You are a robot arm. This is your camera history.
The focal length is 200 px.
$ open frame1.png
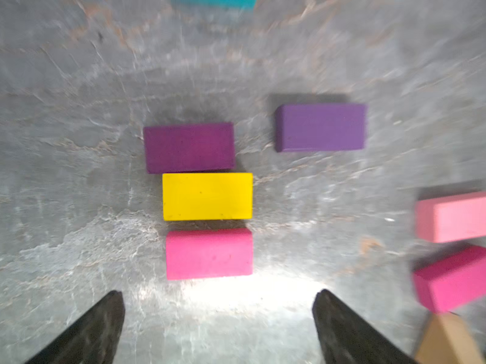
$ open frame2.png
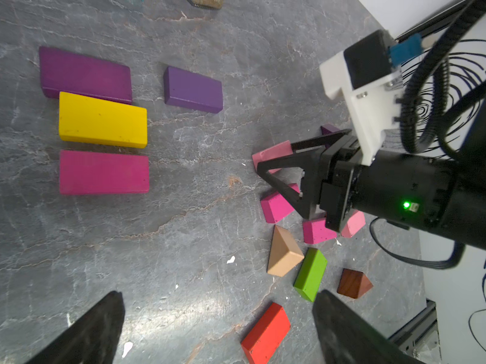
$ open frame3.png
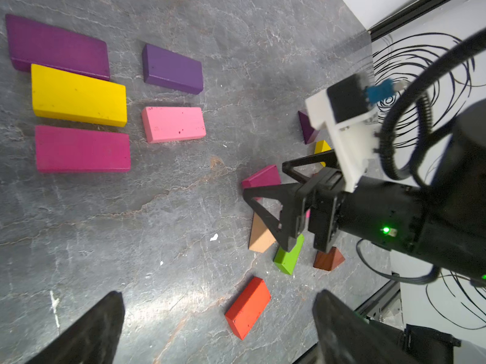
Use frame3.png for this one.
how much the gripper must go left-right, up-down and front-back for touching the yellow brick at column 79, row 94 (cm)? Left 10 cm; up 8 cm; forward 10 cm
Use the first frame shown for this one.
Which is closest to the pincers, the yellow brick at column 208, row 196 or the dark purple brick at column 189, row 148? The yellow brick
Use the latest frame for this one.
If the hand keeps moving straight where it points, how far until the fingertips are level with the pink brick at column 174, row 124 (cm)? 14 cm
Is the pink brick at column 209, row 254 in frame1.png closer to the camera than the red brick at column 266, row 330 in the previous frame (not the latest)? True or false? True
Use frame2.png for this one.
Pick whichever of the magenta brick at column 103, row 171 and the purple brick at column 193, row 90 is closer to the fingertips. The magenta brick
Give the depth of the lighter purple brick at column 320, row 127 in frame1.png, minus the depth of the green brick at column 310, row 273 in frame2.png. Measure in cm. -14 cm
